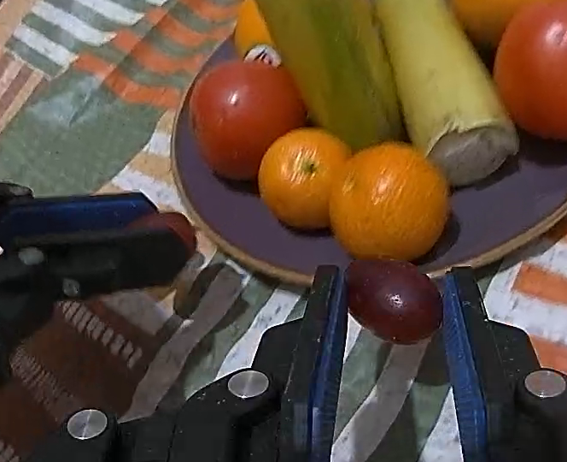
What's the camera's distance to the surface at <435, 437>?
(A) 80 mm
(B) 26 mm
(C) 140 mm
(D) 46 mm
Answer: C
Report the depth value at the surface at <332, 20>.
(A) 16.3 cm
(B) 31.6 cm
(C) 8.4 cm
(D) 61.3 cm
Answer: A
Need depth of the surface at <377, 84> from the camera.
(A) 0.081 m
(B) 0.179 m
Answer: B
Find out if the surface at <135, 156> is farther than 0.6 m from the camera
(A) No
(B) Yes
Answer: A
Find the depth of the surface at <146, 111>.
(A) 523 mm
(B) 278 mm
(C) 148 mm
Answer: B
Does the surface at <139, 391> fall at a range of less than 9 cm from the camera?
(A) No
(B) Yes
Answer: A
